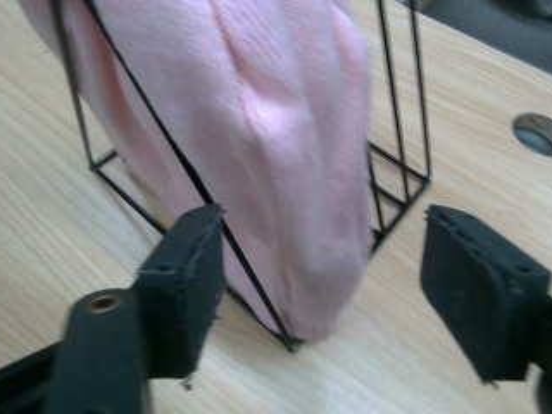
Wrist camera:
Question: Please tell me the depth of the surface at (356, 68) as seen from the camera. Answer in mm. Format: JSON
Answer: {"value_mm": 89}

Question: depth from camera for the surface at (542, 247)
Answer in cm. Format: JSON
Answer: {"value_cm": 25.0}

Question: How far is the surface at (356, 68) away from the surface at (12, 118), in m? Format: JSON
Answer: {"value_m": 0.309}

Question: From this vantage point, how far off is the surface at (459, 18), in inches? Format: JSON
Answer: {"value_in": 55.3}

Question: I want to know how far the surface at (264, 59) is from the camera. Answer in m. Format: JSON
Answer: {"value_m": 0.077}

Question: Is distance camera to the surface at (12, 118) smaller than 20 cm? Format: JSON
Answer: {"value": false}

